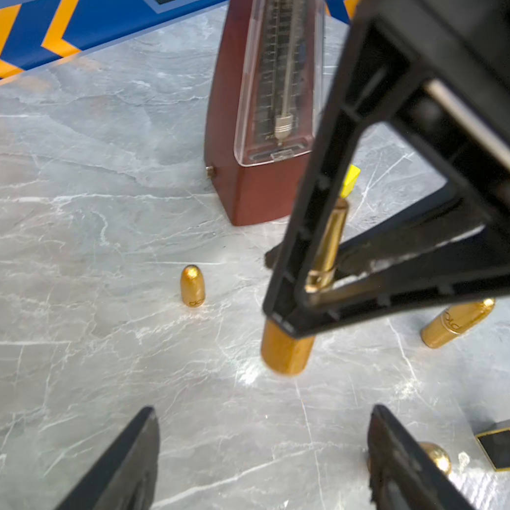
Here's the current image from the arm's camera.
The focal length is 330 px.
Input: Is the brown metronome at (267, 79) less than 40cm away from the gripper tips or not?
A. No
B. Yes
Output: B
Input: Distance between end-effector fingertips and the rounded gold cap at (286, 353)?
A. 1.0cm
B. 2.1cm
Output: B
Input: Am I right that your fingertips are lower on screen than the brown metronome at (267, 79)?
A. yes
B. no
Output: A
